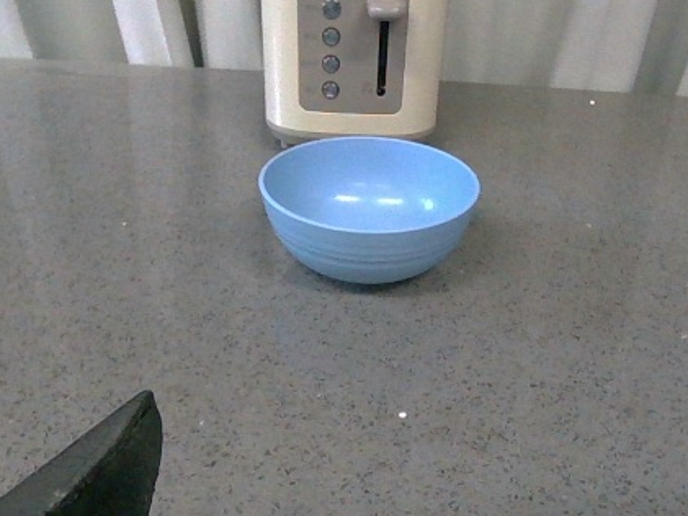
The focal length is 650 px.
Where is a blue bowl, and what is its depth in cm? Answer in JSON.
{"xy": [363, 208], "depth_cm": 46.5}
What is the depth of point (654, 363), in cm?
34.9
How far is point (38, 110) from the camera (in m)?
0.654
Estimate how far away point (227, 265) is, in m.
0.416
